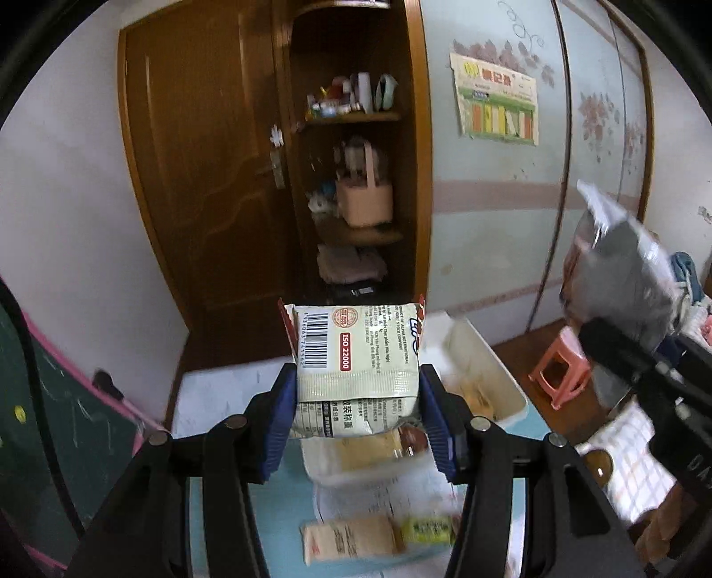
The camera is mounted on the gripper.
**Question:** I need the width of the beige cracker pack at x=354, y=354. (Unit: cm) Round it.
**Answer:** 5

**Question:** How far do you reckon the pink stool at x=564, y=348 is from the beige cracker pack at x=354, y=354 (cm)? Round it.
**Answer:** 126

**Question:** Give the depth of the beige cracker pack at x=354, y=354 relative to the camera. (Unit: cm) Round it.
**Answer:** 11

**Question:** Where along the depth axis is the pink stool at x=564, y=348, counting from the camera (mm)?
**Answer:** 937

